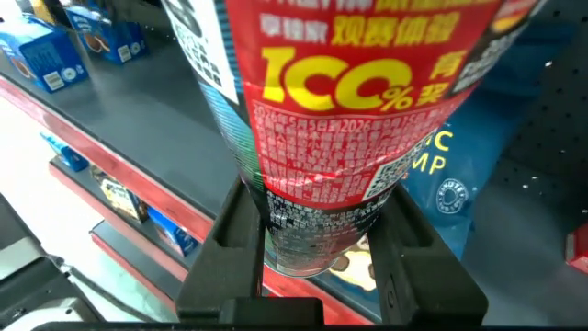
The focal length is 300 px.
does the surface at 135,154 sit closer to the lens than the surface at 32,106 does Yes.
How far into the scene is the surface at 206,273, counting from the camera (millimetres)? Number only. 76
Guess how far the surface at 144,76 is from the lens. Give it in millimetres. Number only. 600
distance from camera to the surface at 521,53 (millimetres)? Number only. 301
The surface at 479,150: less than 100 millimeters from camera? No.
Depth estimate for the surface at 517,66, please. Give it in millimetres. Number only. 305
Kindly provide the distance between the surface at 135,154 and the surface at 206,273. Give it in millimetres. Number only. 456
